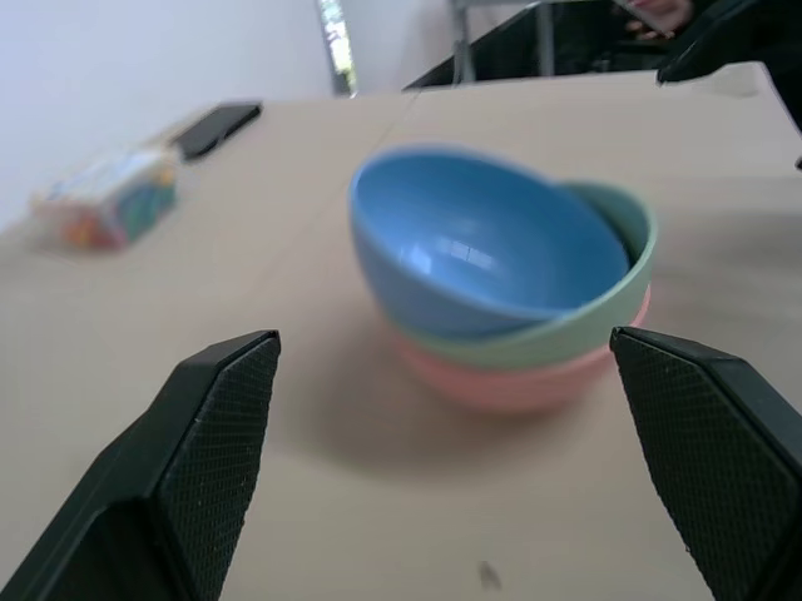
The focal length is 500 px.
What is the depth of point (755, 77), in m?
0.504
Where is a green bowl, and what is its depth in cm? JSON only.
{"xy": [558, 341], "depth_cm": 19.3}
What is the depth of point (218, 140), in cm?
69.2
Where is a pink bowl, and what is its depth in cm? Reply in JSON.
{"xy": [541, 388], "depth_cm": 21.7}
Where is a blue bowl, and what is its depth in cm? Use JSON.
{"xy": [474, 249], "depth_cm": 29.0}
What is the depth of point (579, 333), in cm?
19.4
